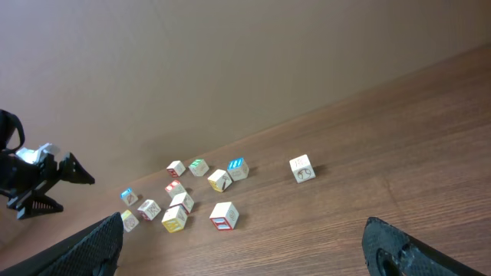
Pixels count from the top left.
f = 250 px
Is it the blue-faced cube at (238, 169) or the cream cube at (224, 218) that is farther from the gripper's fingertips?
Answer:
the blue-faced cube
The blue-faced cube at (238, 169) doesn't move. Which direction in the frame, up or down, does the yellow-faced cube at (174, 218) have to travel to reach it?
Answer:
up
To come in line with the stationary gripper, must the yellow-faced cube at (174, 218) move to the left?
Answer:
no
Determine whether a 46 centimetres forward translation of the gripper leaves the fingertips short of the point level with the yellow-faced cube at (174, 218).
Answer:
no
